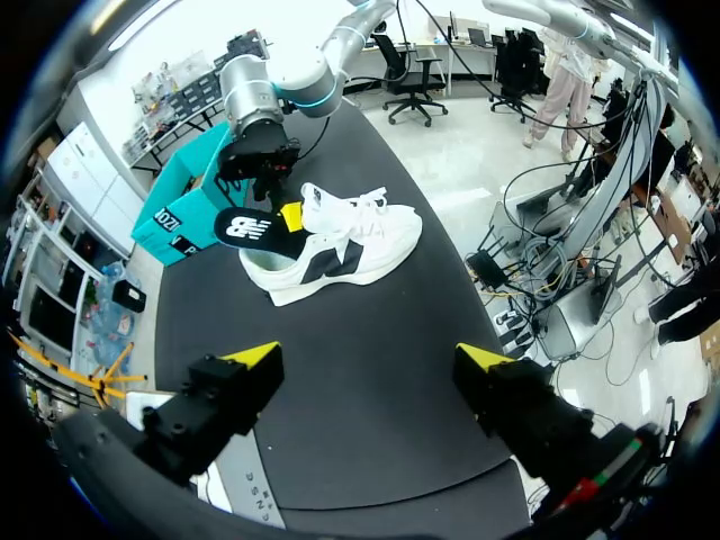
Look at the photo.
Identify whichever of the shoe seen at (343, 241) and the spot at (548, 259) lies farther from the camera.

The spot at (548, 259)

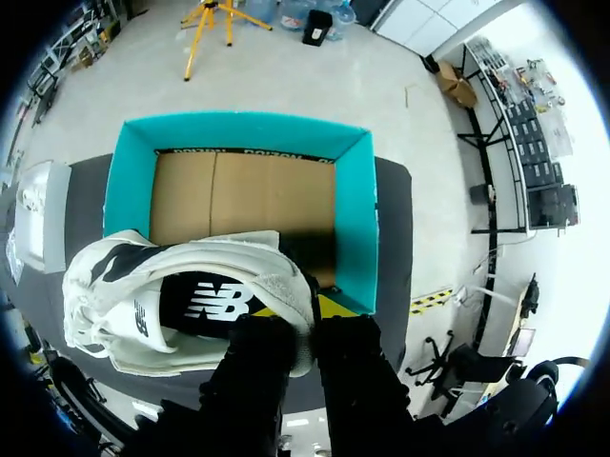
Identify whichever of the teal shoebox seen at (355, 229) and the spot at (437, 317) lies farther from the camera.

The spot at (437, 317)

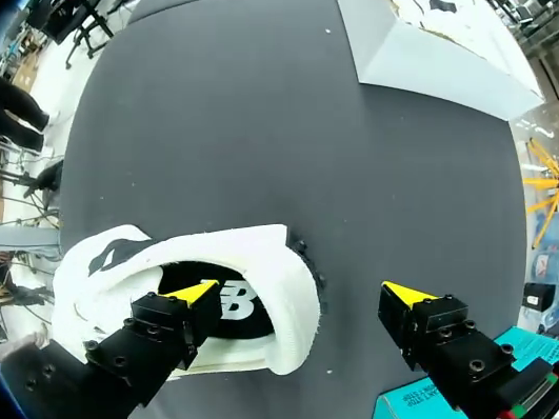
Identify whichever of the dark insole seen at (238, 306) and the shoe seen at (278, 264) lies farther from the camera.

The dark insole

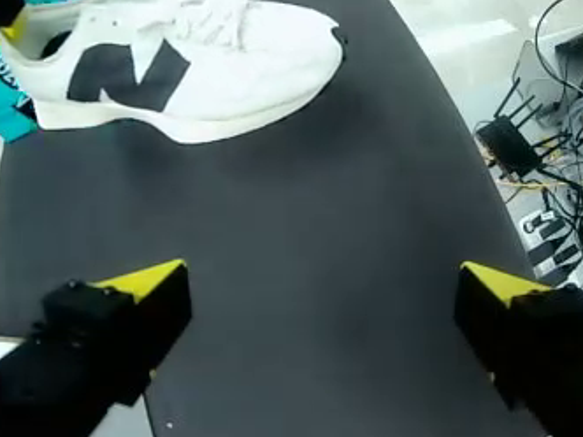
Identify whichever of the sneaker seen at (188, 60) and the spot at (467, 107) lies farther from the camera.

The spot at (467, 107)

